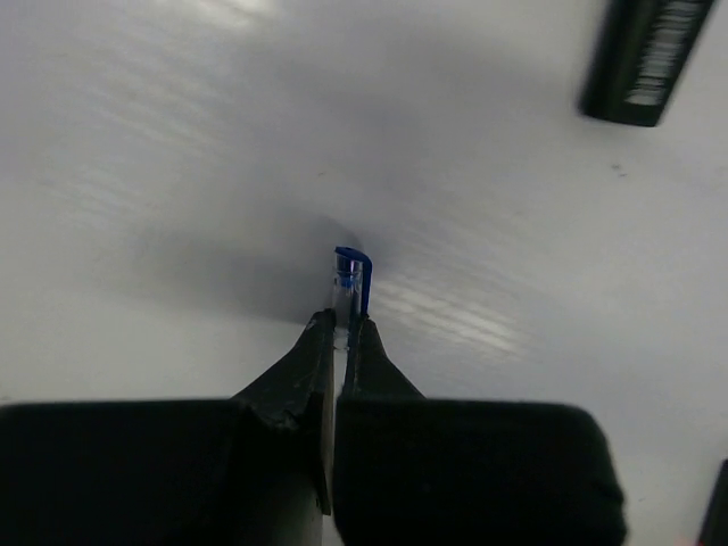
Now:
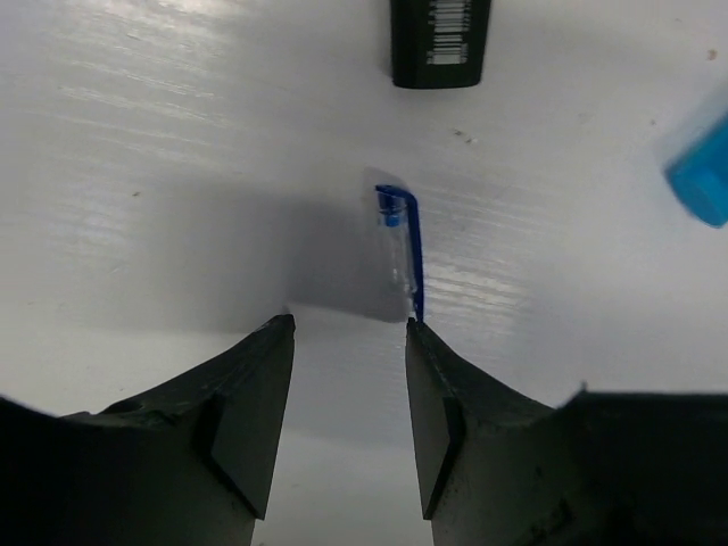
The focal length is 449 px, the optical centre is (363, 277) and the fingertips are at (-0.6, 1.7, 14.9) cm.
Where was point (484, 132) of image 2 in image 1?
[637, 170]
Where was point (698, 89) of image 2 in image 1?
out of view
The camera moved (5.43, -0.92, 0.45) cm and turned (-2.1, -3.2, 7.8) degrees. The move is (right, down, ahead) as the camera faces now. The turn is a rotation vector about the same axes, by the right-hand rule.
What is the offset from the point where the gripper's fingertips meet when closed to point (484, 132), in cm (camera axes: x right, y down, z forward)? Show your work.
In image 1: (637, 170)
Lens distortion: small
Corrected for the turn = (637, 170) rotated by (2.1, 3.2, -7.8) degrees = (657, 108)
Disparity in x = 657 − 484 = 173 px
Pixels from centre = 657 − 363 = 294 px
Depth = (focal length × move right − pixels from centre × move ahead) / disparity = (449 × 5.43 − 294 × 0.45) / 173 = (2438.07 − 132.3) / 173 = 2305.77 / 173 = 13.3 cm
Right of the camera = (x − centre x) × depth / focal length = (484 − 363) × 13.3 / 449 = 3.6 cm
Down from the camera = (y − centre y) × depth / focal length = (132 − 277) × 13.3 / 449 = -4.3 cm
Offset = (right, down, depth) − fingertips = (3.6, -4.3, 13.3) − (-0.6, 1.7, 14.9) = (4.2, -6.0, -1.6) cm
Between the fingers? no
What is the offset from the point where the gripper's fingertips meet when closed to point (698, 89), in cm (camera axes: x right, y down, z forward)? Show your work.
In image 1: out of view, so can't triangulate
Depth by eye ≈ 13.5 cm
Right of the camera = (x − centre x) × depth / focal length = (698 − 363) × 13.5 / 449 = 10.1 cm
Down from the camera = (y − centre y) × depth / focal length = (89 − 277) × 13.5 / 449 = -5.7 cm
Offset = (right, down, depth) − fingertips = (10.1, -5.7, 13.5) − (-0.6, 1.7, 14.9) = (10.7, -7.4, -1.4) cm
Between the fingers? no
